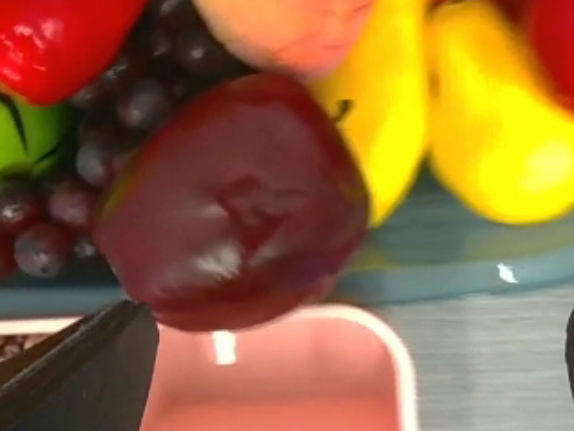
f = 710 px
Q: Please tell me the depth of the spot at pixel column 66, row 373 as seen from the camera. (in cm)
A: 11.0
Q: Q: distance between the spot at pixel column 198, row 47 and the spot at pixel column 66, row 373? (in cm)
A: 18.1
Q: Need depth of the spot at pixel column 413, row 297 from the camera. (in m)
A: 0.256
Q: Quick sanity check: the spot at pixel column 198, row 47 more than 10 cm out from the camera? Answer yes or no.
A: Yes
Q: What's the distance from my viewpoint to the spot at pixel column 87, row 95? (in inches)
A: 10.9
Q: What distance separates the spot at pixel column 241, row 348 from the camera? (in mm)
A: 347
